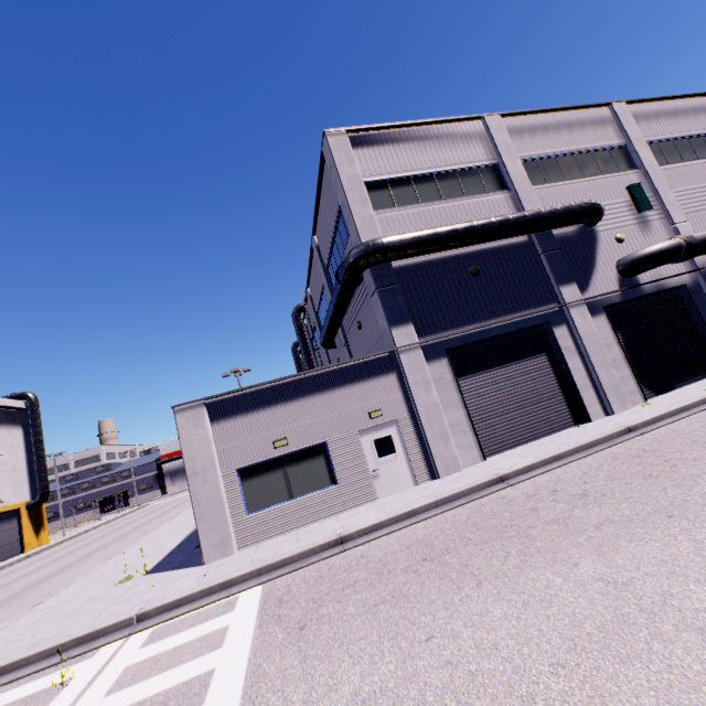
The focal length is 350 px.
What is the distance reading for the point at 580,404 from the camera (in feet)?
47.5

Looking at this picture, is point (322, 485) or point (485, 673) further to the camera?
point (322, 485)

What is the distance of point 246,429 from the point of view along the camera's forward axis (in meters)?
12.0

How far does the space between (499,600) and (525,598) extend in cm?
36

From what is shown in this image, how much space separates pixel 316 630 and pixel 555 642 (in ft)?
11.8

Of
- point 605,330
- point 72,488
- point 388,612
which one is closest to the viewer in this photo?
point 388,612

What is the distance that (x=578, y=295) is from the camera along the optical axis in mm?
15484

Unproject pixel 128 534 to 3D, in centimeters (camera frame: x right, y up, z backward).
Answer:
(-1703, -1377, -2678)

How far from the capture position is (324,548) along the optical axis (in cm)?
922

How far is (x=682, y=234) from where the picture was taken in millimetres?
17484

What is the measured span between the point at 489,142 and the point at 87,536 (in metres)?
47.6

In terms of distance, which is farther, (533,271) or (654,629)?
(533,271)

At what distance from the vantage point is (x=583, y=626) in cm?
410

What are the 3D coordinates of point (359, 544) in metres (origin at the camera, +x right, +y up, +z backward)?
(0.15, -4.89, -9.02)

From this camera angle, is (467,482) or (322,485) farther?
(322,485)

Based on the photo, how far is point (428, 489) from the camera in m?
11.5

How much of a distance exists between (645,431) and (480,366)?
218 inches

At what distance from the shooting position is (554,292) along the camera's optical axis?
15.5 metres

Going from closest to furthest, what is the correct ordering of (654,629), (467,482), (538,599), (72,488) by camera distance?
(654,629) → (538,599) → (467,482) → (72,488)

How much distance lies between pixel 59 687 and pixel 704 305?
25893 millimetres

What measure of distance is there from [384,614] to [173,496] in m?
67.9

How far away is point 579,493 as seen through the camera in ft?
26.3

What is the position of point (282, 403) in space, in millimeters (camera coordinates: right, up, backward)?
(-2459, -1762, -12391)
